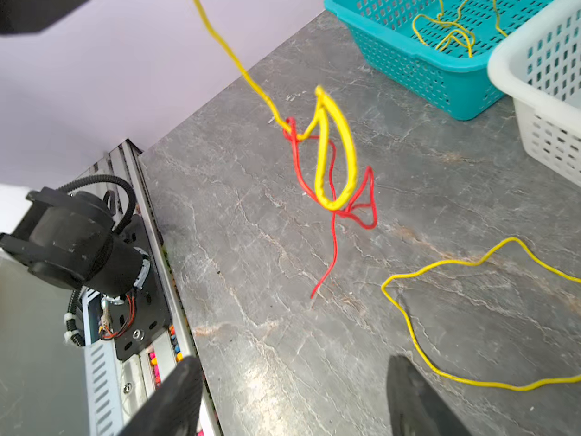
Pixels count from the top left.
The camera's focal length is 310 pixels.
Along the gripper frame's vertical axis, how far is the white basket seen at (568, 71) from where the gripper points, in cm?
5.3 up

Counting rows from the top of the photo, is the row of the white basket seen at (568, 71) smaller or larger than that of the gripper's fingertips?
Smaller.

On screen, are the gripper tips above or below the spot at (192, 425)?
Above.

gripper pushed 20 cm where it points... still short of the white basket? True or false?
True.

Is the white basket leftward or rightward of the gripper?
right

